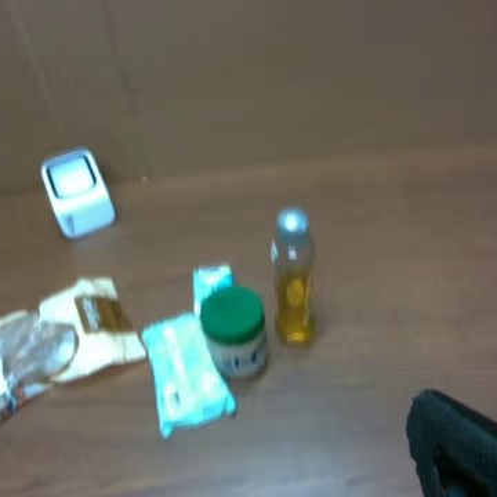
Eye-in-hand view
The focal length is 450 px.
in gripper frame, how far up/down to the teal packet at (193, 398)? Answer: Down: 26.6 cm
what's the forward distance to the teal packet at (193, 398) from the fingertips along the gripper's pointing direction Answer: Around 28.7 cm
